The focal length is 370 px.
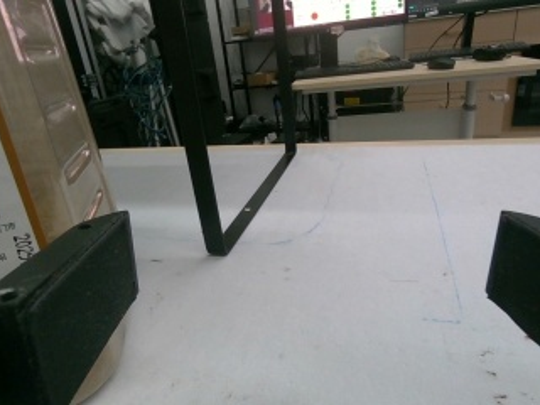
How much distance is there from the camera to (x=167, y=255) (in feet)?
0.725

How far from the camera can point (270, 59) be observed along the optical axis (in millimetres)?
3057

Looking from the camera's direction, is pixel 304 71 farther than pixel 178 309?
Yes

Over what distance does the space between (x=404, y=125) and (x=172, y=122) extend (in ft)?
4.935

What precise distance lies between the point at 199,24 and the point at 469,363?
8.315ft

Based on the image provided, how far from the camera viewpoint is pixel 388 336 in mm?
143

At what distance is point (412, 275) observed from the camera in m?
0.175

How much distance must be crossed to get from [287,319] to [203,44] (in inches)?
98.09

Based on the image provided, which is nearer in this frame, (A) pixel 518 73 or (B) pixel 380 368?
(B) pixel 380 368

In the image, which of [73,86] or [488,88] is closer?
[73,86]

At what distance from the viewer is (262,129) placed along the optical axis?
296.9cm

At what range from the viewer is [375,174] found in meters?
0.302

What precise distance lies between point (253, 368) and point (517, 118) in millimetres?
2425

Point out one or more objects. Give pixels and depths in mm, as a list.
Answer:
- stand [199, 152]: 186 mm
- jar [10, 142]: 101 mm

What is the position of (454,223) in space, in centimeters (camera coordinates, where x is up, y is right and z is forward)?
(-1.2, 10.9, 21.3)

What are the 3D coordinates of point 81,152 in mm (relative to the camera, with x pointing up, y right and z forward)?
(20, -74, 145)

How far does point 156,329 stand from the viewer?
0.532 feet

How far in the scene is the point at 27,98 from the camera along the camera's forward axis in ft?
0.343
